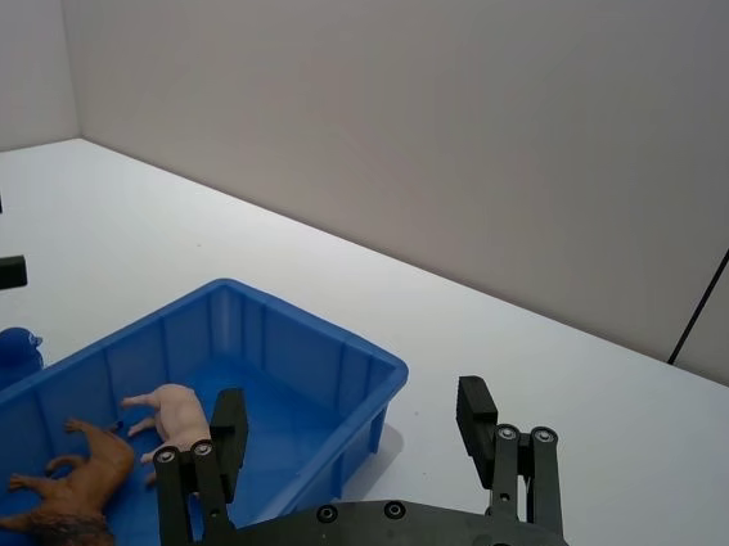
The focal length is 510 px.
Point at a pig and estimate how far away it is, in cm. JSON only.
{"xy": [180, 422], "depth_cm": 33.2}
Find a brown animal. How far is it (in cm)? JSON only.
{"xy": [70, 527], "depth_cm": 25.3}
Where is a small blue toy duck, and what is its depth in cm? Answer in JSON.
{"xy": [14, 357], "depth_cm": 37.4}
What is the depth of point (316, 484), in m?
0.289
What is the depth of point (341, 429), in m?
0.290
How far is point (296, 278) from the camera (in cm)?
56.6
